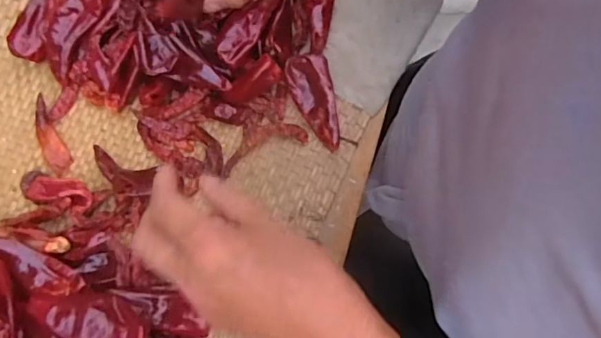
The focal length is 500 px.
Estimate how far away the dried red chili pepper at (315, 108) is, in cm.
40.4
